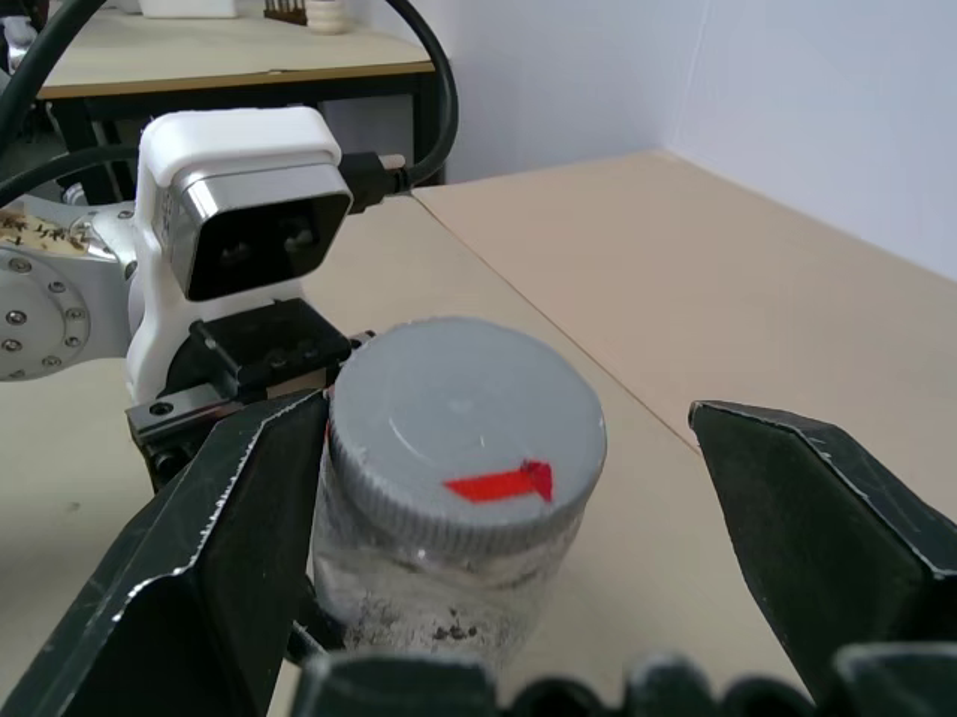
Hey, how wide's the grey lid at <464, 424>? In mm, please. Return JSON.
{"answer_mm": 43}

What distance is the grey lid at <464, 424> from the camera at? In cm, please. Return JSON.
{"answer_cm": 9.3}

